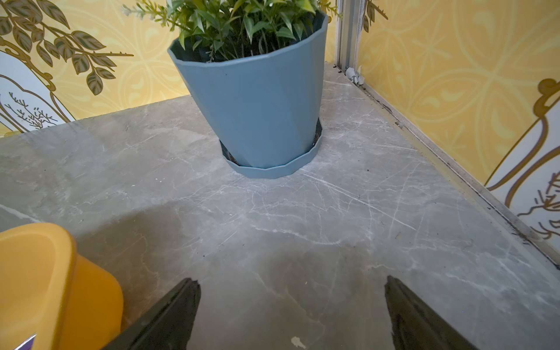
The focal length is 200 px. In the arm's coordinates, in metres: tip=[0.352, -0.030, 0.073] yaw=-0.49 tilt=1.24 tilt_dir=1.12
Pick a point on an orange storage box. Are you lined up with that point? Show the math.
Orange storage box: pixel (61, 297)
Spot straight below the gripper: (296, 321)
Error right in the picture ≈ -0.114 m
Error up in the picture ≈ -0.002 m
Picture right, in the arm's axes = (cos(yaw), sin(yaw)) = (cos(-0.49), sin(-0.49)) = (0.882, -0.471)
Picture up, in the arm's axes = (-sin(yaw), cos(yaw)) = (0.471, 0.882)
Move = error right × picture right + error up × picture up = -0.114 × (0.882, -0.471) + (-0.002) × (0.471, 0.882) = (-0.101, 0.052) m
Goal = tip + move = (0.352, -0.030) + (-0.101, 0.052) = (0.251, 0.022) m
Distance to move = √((-0.101)² + 0.052²) = 0.114 m
Lined up (within 0.02 m)? 0.114 ≥ 0.02, so no
